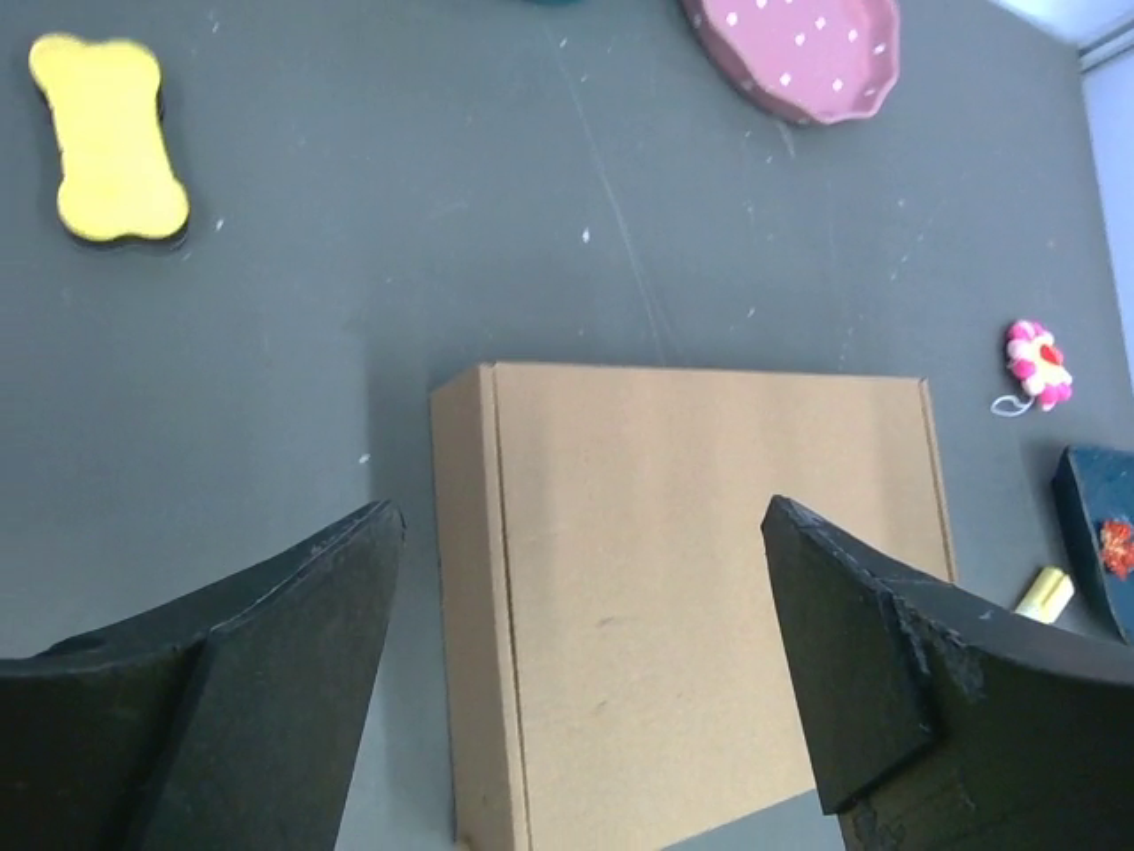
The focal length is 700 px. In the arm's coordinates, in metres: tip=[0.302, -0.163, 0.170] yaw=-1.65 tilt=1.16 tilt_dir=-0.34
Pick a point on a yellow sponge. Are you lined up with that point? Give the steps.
Yellow sponge: pixel (119, 190)
Where the gripper would land if lowered straight down: (388, 545)
Gap right in the image ≈ -0.106 m
Gap up in the image ≈ 0.116 m
Image right, in the arm's axes = (cos(yaw), sin(yaw)) = (cos(-1.65), sin(-1.65)) = (-0.079, -0.997)
Image up, in the arm's axes = (-sin(yaw), cos(yaw)) = (0.997, -0.079)
Move = gap right × image right + gap up × image up = -0.106 × (-0.079, -0.997) + 0.116 × (0.997, -0.079) = (0.124, 0.097) m
New position = tip + move = (0.302, -0.163) + (0.124, 0.097) = (0.426, -0.066) m
Distance to move = √(0.124² + 0.097²) = 0.157 m
Lined up (within 0.02 m)? 0.157 ≥ 0.02, so no
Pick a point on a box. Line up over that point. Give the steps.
Box: pixel (624, 718)
Where the gripper would land if lowered straight down: (388, 545)
Gap right in the image ≈ 0.074 m
Gap up in the image ≈ -0.064 m
Image right, in the arm's axes = (cos(yaw), sin(yaw)) = (cos(-1.65), sin(-1.65)) = (-0.079, -0.997)
Image up, in the arm's axes = (-sin(yaw), cos(yaw)) = (0.997, -0.079)
Move = gap right × image right + gap up × image up = 0.074 × (-0.079, -0.997) + (-0.064) × (0.997, -0.079) = (-0.070, -0.069) m
New position = tip + move = (0.302, -0.163) + (-0.070, -0.069) = (0.232, -0.232) m
Distance to move = √((-0.070)² + (-0.069)²) = 0.098 m
Lined up to begin with (within 0.02 m)? 0.098 ≥ 0.02, so no
